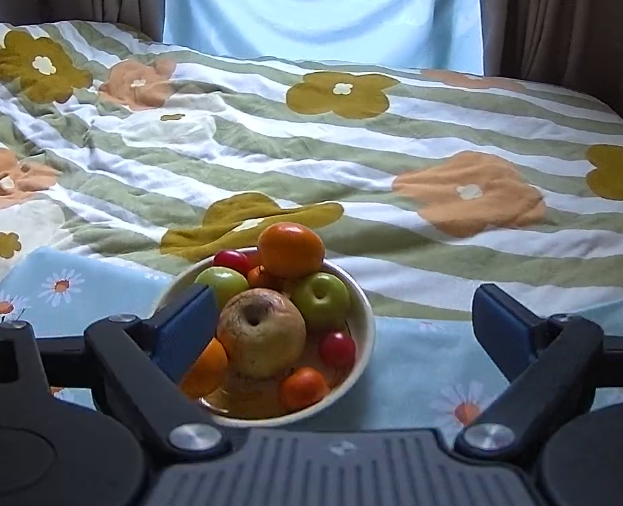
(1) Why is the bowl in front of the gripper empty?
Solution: The bowl isn't empty; it holds several round fruits.
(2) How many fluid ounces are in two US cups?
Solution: 16 fluid ounces
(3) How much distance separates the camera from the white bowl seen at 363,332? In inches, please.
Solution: 16.3 inches
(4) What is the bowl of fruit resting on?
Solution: It is resting on a light blue cloth printed with daisies.
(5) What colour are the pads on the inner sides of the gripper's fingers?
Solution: Dark blue
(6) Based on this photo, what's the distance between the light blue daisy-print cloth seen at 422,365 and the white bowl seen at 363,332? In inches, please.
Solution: 2.4 inches
